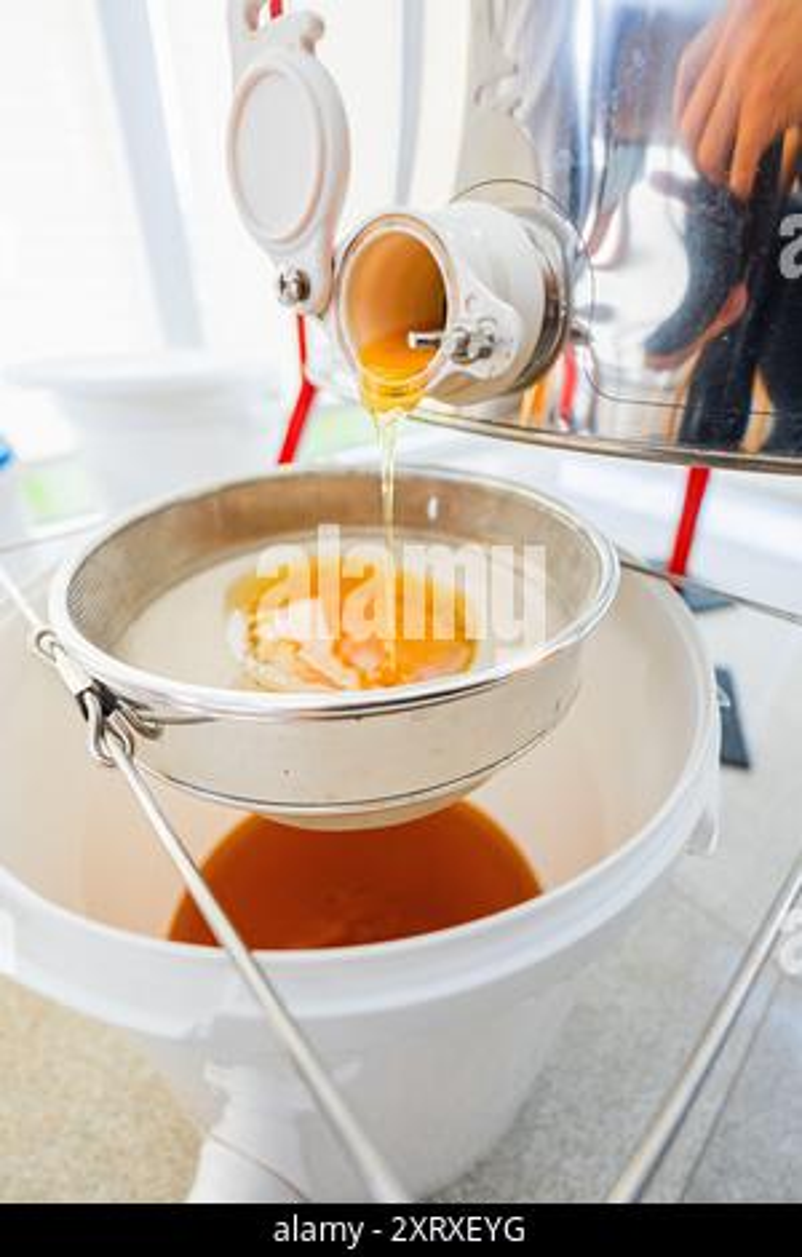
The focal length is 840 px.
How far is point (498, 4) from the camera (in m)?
0.383
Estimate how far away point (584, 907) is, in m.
0.328
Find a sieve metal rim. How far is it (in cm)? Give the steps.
Position in the image: (319, 707)
Edge pixels: (68, 648), (618, 584)
Span in the image = sqrt((618 - 68)**2 + (648 - 584)**2) = 554 px
Real span ~ 23.1 cm
Depth = focal length * real span / span in the image = 840 * 23.1 / 554 = 35.0 cm
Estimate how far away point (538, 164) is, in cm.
40.0
